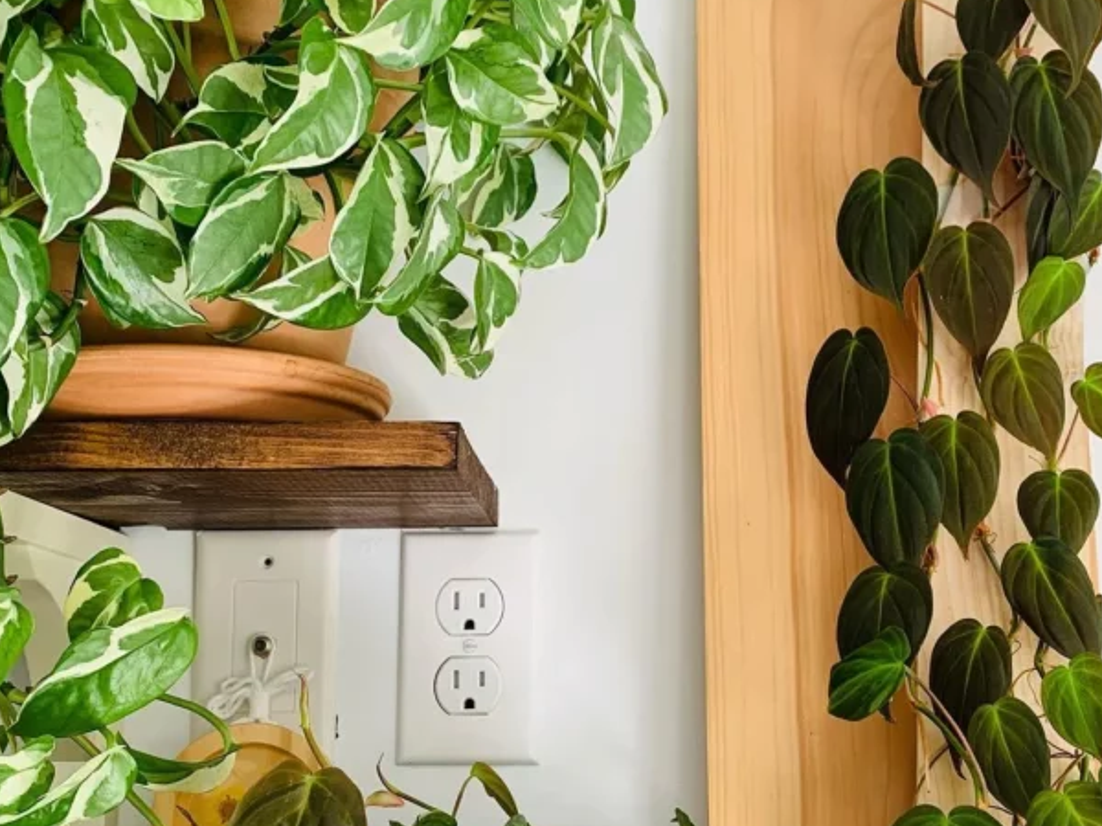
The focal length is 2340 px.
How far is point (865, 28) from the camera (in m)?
1.21
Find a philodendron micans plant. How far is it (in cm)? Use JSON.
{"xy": [937, 494], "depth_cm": 106.6}
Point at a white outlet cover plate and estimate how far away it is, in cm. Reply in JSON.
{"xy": [449, 647], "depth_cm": 117.3}
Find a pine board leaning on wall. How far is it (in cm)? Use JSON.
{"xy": [755, 443], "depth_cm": 117.2}
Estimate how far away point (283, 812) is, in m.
0.91
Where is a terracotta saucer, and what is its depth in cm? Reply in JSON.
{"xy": [217, 384], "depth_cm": 98.9}
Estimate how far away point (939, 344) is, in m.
1.15
